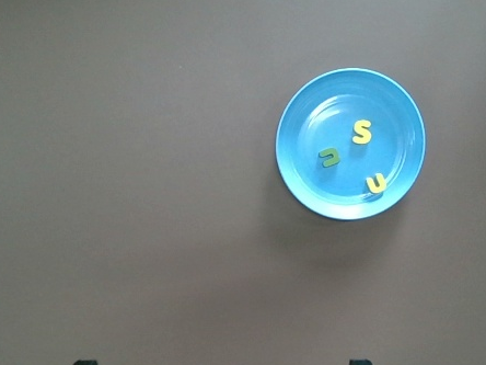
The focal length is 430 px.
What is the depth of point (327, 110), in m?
0.57
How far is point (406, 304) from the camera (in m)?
0.61
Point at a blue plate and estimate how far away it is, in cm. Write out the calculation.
Pixel: (320, 116)
Opposite edges: (296, 198), (404, 90)
Span in pixels = √((404 − 296)² + (198 − 90)²) = 153 px
Physical span ≈ 19.7 cm
Distance = focal length × physical span / span in pixels = 430 × 19.7 / 153 = 55.4 cm
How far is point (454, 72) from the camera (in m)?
0.57
